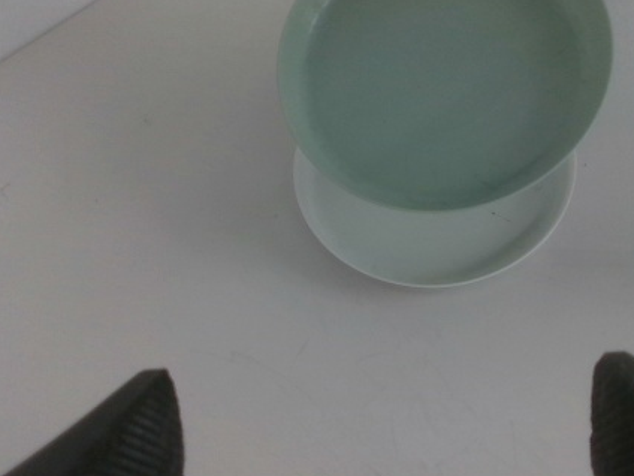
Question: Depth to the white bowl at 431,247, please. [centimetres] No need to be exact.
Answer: Its depth is about 44 centimetres.

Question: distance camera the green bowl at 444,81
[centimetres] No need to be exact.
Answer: Looks like 40 centimetres.

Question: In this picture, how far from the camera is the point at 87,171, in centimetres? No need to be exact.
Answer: Estimated at 53 centimetres.

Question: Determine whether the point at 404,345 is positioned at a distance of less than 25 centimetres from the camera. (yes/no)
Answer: no

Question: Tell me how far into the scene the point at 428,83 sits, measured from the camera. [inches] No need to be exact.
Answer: Estimated at 16 inches.

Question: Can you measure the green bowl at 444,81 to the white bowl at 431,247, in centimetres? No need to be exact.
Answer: Approximately 11 centimetres.

